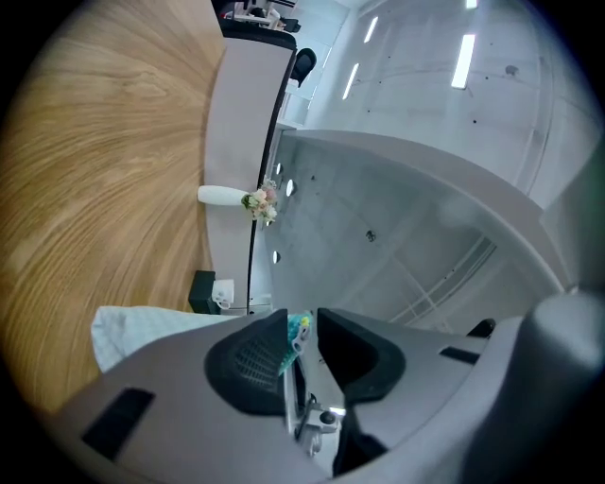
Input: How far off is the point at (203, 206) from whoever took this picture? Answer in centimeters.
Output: 54.0
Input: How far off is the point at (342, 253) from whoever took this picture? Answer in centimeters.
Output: 364.1
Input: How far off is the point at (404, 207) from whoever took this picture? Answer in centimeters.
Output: 223.3
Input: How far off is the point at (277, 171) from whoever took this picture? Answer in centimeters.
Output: 591.7
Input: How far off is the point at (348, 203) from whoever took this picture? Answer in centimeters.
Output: 350.6
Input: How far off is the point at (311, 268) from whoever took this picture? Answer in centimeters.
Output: 488.0
